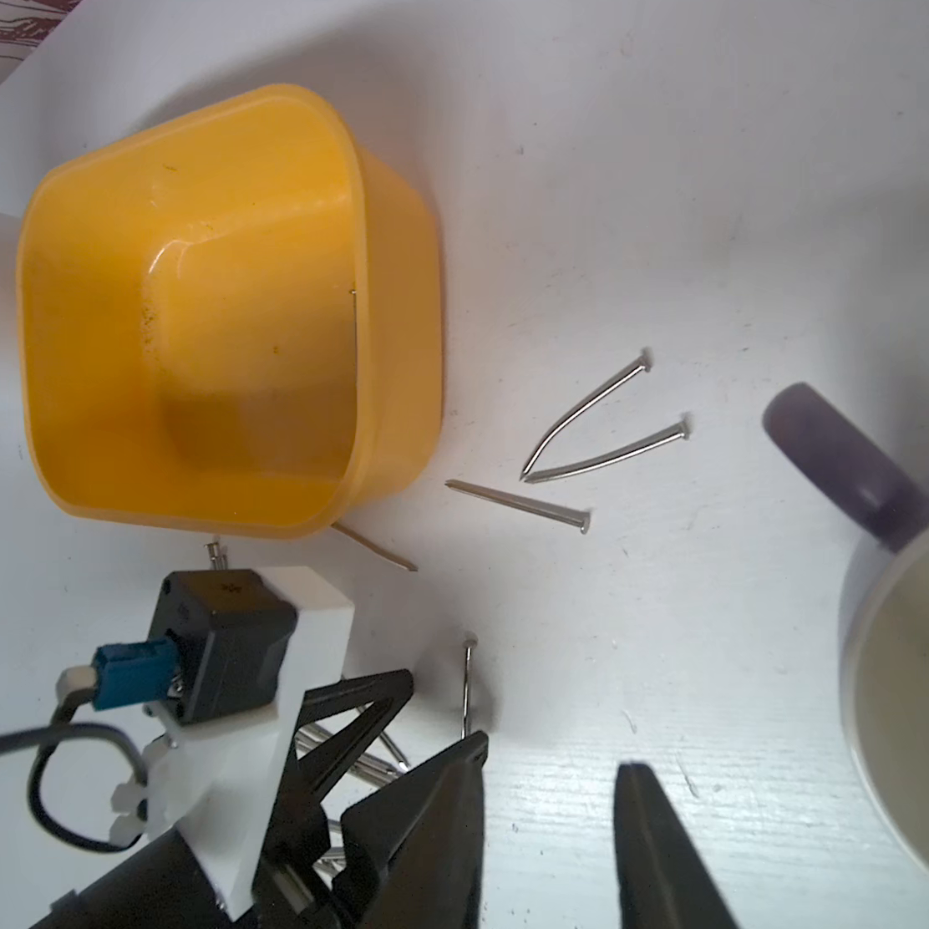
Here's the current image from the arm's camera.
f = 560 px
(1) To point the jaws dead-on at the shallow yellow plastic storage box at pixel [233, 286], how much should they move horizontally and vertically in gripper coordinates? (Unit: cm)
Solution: Left: 17.9 cm, up: 3.3 cm.
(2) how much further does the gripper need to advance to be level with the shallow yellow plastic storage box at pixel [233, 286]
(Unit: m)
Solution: 0.266 m.
